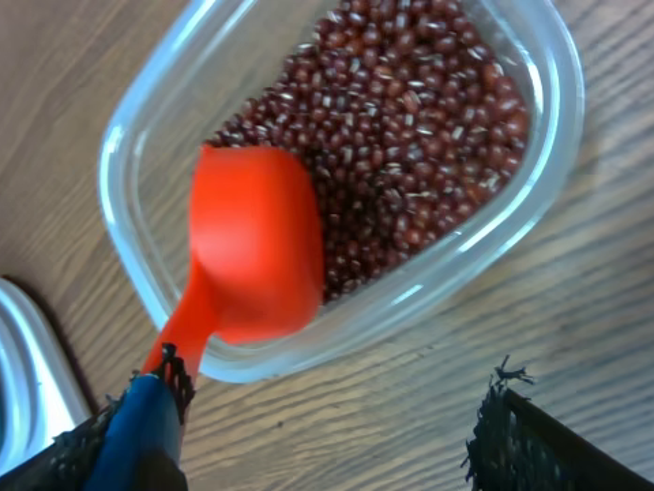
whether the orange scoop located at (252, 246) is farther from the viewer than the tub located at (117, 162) No.
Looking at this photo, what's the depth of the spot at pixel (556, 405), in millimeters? ~172 mm.
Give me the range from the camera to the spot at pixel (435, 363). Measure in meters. ~0.194 m.
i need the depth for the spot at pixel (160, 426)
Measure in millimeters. ~83 mm.
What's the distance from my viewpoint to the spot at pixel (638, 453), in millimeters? ~161 mm.
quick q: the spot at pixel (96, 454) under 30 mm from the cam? No.
